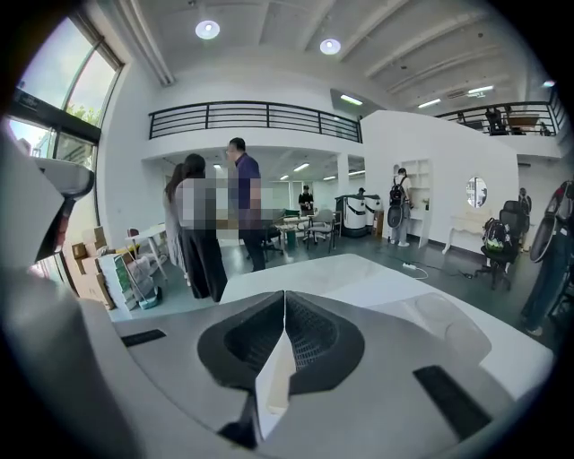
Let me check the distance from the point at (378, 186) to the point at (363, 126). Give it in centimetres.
209
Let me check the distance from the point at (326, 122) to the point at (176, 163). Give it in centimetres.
502
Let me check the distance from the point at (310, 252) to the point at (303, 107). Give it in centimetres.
400
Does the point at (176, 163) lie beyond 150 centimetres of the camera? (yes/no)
yes
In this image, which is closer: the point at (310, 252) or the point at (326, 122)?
point at (310, 252)
